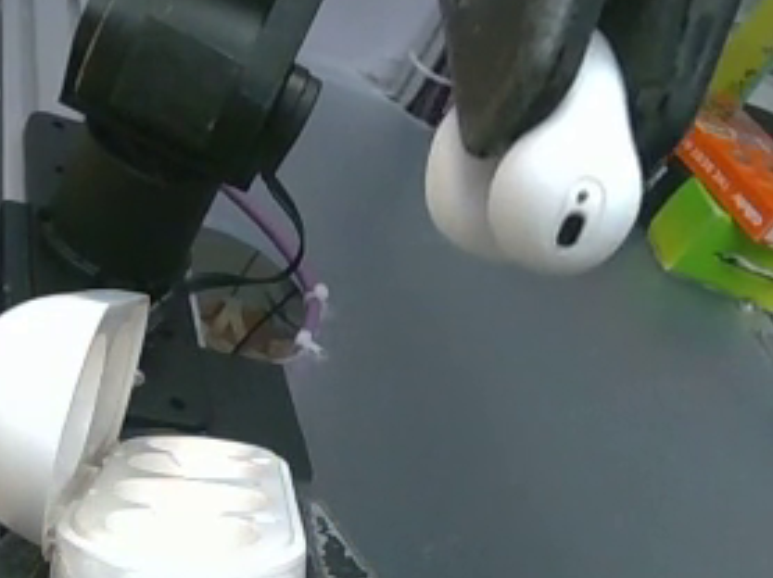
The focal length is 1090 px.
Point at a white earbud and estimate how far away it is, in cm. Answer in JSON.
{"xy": [546, 207], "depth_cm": 9.1}
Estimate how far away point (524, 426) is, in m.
0.526
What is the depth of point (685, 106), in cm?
9.2
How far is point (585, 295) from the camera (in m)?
0.662
